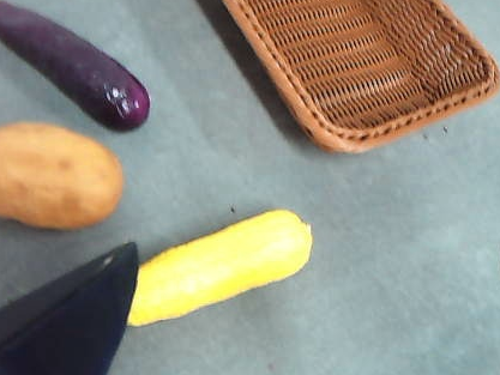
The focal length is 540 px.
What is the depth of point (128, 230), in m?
0.37
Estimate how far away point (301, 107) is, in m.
0.39
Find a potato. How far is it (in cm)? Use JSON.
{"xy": [40, 174], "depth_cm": 31.7}
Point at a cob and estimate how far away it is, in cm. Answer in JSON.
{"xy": [220, 266], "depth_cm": 33.4}
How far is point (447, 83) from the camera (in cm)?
50.0
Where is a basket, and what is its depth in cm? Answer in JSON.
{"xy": [332, 8], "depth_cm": 54.3}
